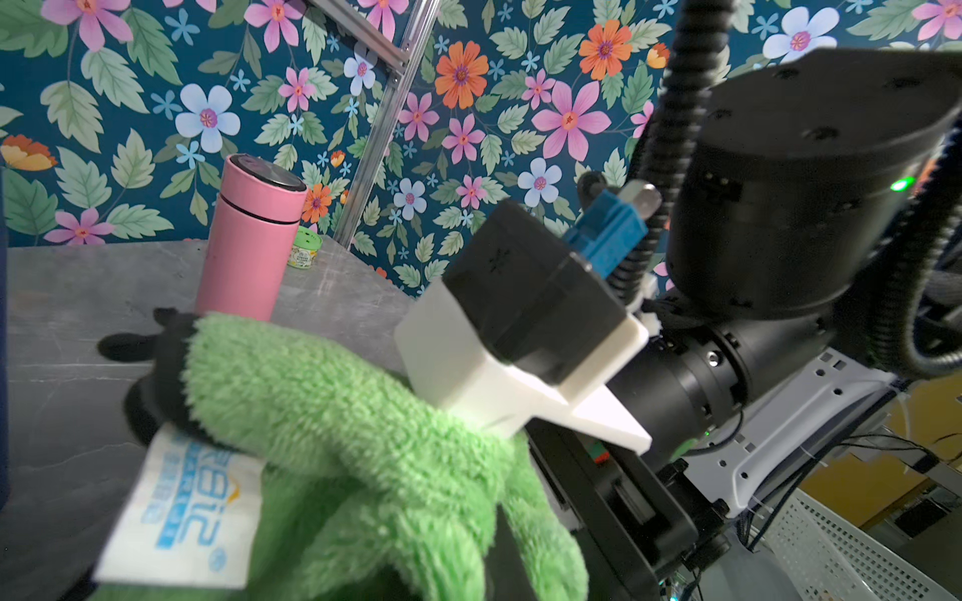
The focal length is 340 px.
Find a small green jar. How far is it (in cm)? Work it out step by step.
Position in the image: (305, 249)
Edge pixels: (299, 268), (311, 231)
Span in pixels = √((311 - 299)² + (268 - 231)²) = 39 px
Actual span ≈ 6.7 cm
Distance = focal length × actual span / span in pixels = 340 × 6.7 / 39 = 58.4 cm
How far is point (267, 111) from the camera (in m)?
0.560
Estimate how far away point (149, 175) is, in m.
0.469
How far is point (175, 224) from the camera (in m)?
0.528
